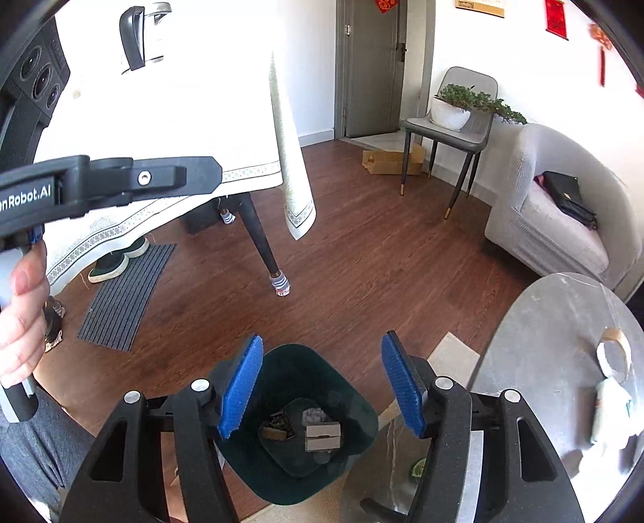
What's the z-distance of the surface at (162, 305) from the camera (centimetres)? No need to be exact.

Close to 78 cm.

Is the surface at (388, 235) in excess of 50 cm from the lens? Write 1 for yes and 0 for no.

1

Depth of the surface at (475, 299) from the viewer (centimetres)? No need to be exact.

The surface at (475, 299) sits about 80 cm away.

